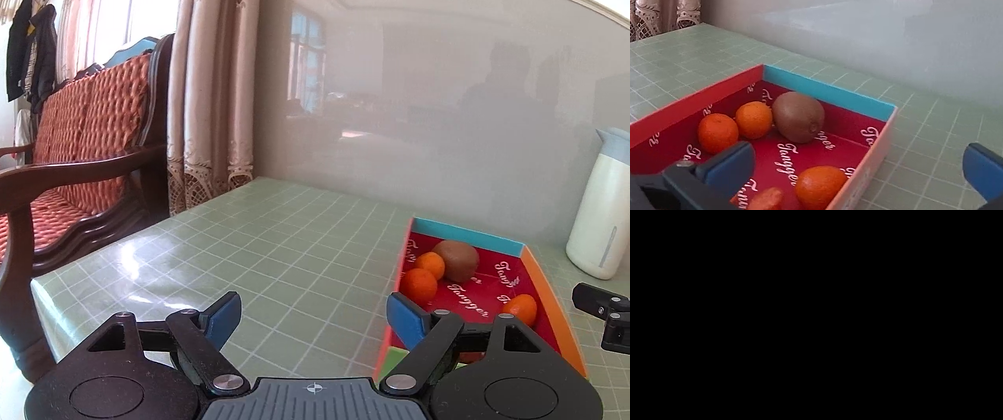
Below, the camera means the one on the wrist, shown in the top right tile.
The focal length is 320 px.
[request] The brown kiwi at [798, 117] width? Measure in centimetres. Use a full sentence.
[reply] The width across the brown kiwi at [798, 117] works out to 6 centimetres.
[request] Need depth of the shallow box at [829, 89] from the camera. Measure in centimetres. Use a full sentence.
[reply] The distance from the camera to the shallow box at [829, 89] is 35 centimetres.
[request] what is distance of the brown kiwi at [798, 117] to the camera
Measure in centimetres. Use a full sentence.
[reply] The distance between the lens and the brown kiwi at [798, 117] is 32 centimetres.
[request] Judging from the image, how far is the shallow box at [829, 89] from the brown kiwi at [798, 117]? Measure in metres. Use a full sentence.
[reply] Going straight from the shallow box at [829, 89] to the brown kiwi at [798, 117] covers 0.05 metres.
